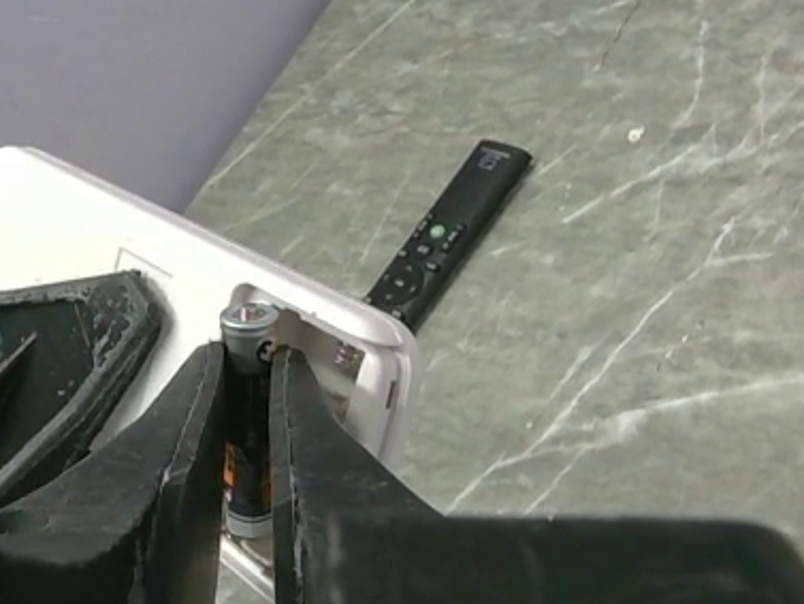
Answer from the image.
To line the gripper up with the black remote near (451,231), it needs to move 11 centimetres right.
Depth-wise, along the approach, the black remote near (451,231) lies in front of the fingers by 26 centimetres.
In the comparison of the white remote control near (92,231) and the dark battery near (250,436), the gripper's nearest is the dark battery.
